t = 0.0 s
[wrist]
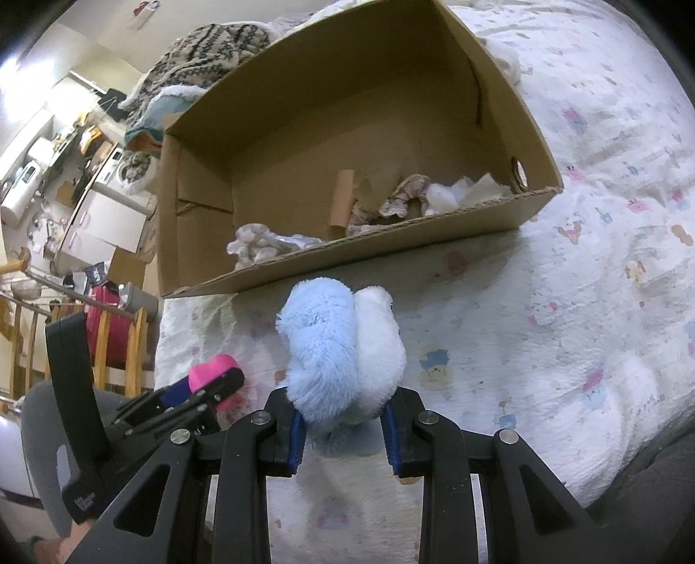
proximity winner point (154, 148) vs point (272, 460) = Point (272, 460).
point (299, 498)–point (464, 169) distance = 28 centimetres.
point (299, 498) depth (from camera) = 15 centimetres.
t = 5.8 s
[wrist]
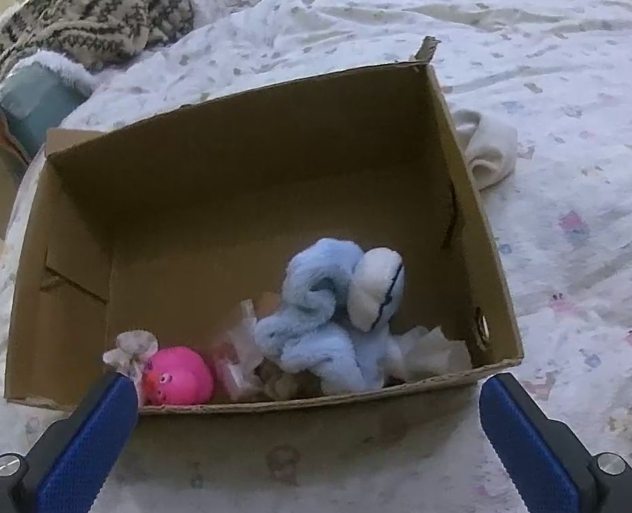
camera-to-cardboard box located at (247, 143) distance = 28 centimetres.
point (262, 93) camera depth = 24 centimetres.
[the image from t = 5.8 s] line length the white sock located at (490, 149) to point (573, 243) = 10 centimetres.
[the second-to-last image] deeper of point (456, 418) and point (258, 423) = Point (456, 418).
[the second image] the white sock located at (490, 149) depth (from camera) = 31 centimetres.
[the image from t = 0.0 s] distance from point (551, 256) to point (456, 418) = 12 centimetres.
